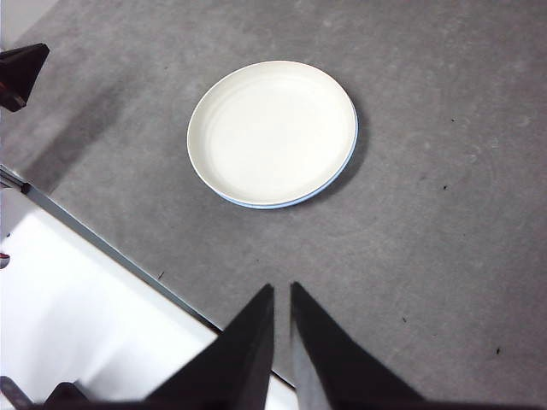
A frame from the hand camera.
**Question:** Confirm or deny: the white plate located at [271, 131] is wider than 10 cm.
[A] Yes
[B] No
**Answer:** [A]

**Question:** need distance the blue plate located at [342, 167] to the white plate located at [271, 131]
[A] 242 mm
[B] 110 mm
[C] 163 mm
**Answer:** [B]

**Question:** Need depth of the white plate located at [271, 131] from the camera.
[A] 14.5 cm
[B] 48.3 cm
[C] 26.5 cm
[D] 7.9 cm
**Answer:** [B]

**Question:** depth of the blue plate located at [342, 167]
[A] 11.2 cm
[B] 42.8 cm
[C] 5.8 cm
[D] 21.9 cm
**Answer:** [B]

